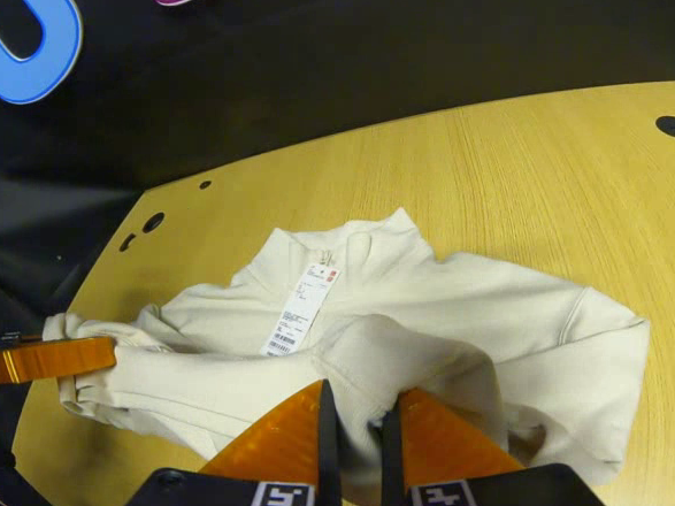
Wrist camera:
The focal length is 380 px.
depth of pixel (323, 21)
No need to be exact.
About 14in

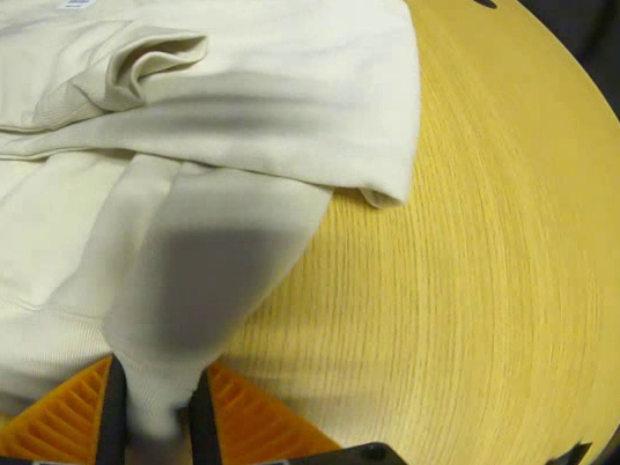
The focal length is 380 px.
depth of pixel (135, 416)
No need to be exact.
About 4in

